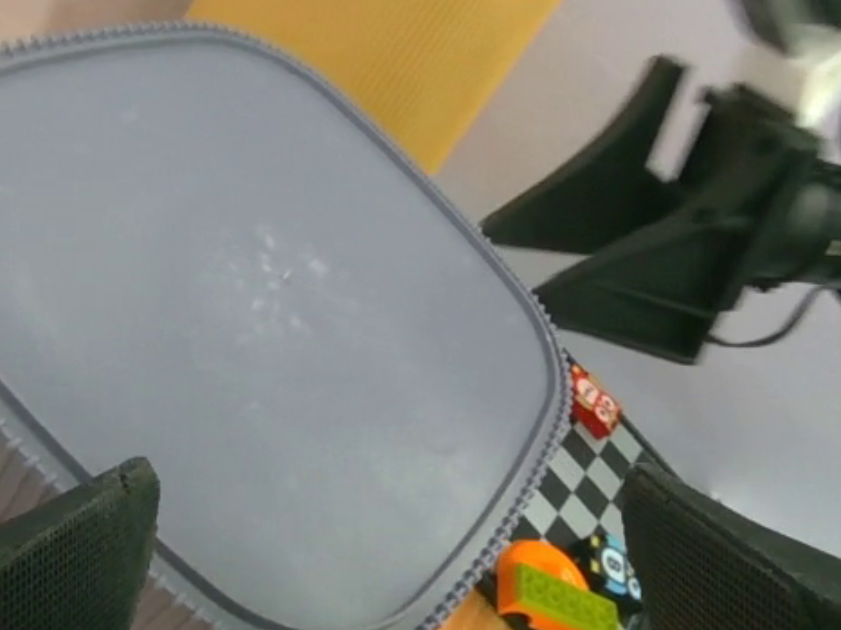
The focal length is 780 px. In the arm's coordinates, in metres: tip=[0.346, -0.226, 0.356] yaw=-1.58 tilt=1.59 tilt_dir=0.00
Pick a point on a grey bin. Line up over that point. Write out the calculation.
Grey bin: pixel (139, 261)
Where the gripper would land: (285, 570)
Gap right in the picture ≈ -0.053 m
Gap up in the picture ≈ 0.073 m
Picture right, in the arm's axes = (cos(yaw), sin(yaw)) = (cos(-1.58), sin(-1.58)) = (-0.009, -1.000)
Picture up, in the arm's axes = (-sin(yaw), cos(yaw)) = (1.000, -0.009)
Move = gap right × picture right + gap up × picture up = -0.053 × (-0.009, -1.000) + 0.073 × (1.000, -0.009) = (0.073, 0.052) m
Target = tip + move = (0.346, -0.226) + (0.073, 0.052) = (0.419, -0.174) m
Distance to move = √(0.073² + 0.052²) = 0.090 m
Lined up before moving (within 0.02 m)? 0.090 ≥ 0.02, so no
